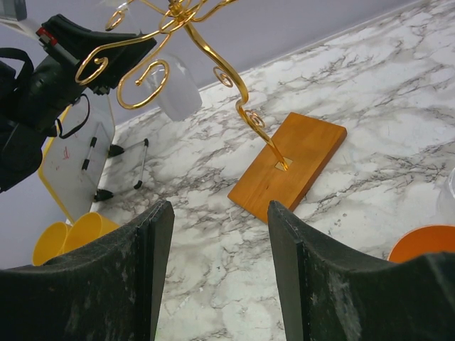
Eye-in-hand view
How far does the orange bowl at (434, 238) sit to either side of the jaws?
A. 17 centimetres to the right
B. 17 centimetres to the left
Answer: A.
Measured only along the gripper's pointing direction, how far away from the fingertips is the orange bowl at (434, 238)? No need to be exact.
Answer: 2 centimetres
